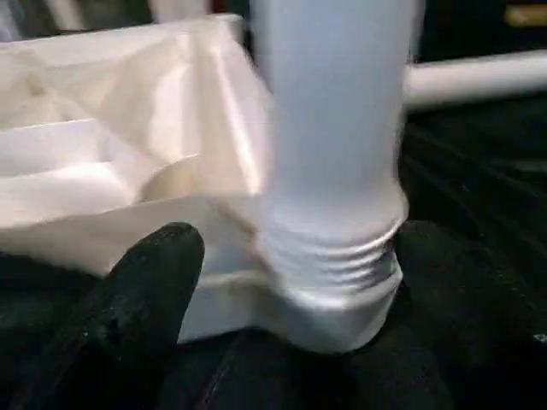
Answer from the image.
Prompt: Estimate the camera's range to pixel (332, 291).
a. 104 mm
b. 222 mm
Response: a

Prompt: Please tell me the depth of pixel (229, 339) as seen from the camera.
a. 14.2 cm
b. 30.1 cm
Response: a

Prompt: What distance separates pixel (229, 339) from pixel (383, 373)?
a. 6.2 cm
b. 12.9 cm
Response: a

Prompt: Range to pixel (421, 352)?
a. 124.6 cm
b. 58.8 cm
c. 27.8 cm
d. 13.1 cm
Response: d

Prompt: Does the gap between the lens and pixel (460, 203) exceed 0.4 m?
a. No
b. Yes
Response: a

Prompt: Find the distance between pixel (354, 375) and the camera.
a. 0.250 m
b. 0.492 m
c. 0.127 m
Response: c

